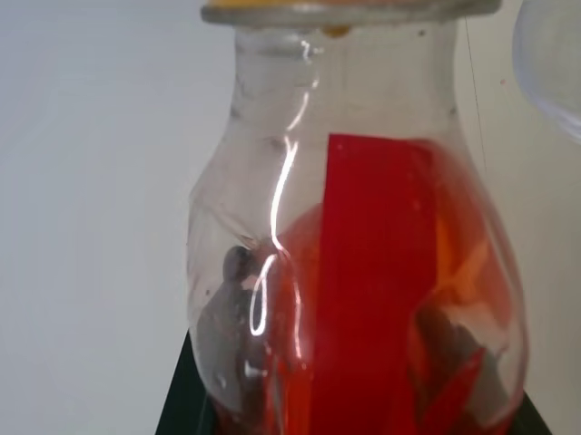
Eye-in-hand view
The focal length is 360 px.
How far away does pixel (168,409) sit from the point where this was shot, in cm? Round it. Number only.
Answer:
6
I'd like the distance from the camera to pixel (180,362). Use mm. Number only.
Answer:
66
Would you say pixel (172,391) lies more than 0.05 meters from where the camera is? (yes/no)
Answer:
yes
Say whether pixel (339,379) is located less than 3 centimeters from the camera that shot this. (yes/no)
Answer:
no
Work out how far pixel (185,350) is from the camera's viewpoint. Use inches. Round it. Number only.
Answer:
3
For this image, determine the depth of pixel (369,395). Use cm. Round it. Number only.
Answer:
5
